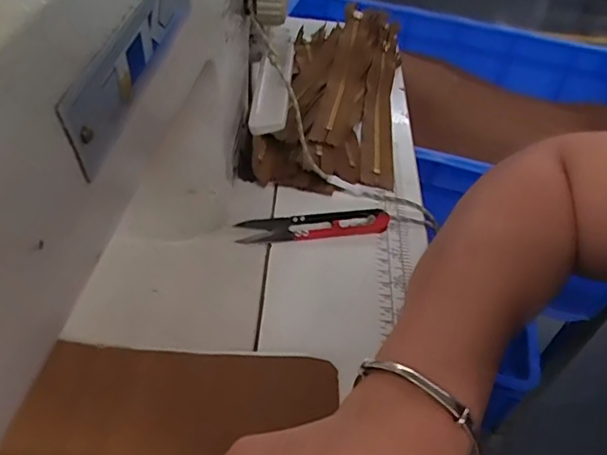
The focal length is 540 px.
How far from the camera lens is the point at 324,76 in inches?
18.61

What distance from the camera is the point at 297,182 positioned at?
0.402 meters

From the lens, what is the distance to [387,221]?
0.378m

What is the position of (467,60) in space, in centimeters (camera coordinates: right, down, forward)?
(25.2, -25.8, 83.4)

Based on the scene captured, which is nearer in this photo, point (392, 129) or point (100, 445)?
point (100, 445)

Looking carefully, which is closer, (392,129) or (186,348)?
(186,348)

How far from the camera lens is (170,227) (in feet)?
1.149

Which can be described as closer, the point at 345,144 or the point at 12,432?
the point at 12,432

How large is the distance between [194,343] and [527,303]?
0.592 feet

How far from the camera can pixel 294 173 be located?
40.4 centimetres

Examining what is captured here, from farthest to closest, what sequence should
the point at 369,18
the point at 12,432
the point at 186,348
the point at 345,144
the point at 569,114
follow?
the point at 569,114, the point at 369,18, the point at 345,144, the point at 186,348, the point at 12,432

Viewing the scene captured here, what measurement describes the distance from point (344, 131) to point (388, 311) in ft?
0.521

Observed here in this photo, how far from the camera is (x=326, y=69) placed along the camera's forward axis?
47.5cm

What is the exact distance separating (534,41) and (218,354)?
60.8 centimetres

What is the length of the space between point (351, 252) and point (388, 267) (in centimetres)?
2.7

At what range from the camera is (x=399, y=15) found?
0.787m

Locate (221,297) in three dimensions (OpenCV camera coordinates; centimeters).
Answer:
(-5.0, 4.3, 33.1)

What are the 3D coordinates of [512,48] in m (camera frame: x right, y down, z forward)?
(0.285, -0.243, 0.736)

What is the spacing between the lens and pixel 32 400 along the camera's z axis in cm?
26.6

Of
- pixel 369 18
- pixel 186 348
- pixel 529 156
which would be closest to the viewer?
pixel 186 348

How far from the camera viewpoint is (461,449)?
0.717 ft

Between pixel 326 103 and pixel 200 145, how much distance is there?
0.159 metres

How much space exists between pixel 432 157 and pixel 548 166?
24.2 centimetres
